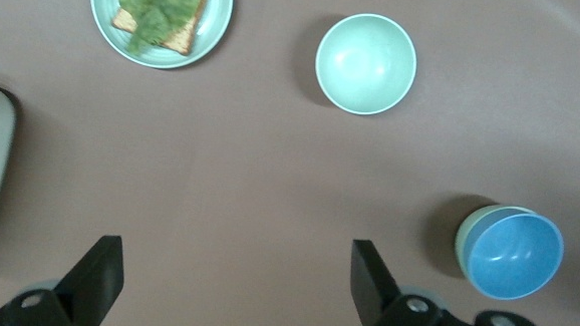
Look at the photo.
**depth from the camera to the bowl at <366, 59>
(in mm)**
Maybe 566 millimeters.

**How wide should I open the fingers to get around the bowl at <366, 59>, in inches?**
Roughly 5.4 inches.

